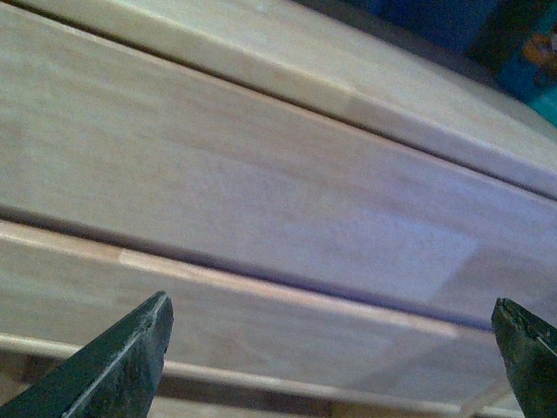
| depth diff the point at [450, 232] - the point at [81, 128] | 5.5 cm |
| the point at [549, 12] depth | 41.7 cm |
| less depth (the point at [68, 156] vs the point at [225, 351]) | the point at [68, 156] |
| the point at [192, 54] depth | 21.1 cm |
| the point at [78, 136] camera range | 23.7 cm |
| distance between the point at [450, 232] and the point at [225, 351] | 22.9 cm |
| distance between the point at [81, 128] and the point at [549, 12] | 46.6 cm |
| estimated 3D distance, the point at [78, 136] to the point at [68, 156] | 1.7 cm |
